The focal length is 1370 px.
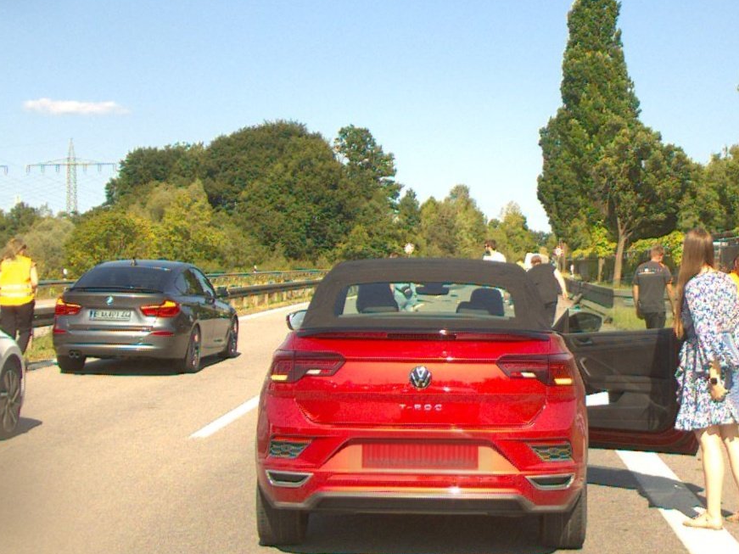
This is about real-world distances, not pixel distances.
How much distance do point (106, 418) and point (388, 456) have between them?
7.29 metres

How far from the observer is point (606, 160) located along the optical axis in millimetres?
52691

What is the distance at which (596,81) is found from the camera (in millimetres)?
63047

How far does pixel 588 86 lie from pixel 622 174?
10813mm

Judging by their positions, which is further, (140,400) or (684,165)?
(684,165)

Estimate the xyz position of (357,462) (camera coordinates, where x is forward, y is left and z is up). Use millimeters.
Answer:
(6840, 56, -878)

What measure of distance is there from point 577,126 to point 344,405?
57.8 metres

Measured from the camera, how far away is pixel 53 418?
44.1 ft

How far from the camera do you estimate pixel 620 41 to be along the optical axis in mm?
64641

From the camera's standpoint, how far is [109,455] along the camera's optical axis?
11034mm

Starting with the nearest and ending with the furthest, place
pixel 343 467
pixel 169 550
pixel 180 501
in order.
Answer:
pixel 343 467, pixel 169 550, pixel 180 501

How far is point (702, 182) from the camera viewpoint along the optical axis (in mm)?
51087

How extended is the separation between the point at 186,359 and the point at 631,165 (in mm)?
38460

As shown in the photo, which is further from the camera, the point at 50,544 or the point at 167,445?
the point at 167,445

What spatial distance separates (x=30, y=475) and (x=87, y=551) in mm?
2783

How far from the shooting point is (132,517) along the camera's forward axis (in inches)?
329

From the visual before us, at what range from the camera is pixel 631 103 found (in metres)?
64.5

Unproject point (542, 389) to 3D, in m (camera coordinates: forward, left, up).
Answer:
(6.88, -0.87, -0.54)

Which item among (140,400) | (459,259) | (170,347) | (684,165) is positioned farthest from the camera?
(684,165)

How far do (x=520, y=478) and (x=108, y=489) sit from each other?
3.70 metres

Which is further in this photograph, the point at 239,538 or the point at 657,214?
the point at 657,214

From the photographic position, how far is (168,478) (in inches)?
392

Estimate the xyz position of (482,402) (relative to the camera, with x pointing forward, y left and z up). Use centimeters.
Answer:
(683, -57, -60)
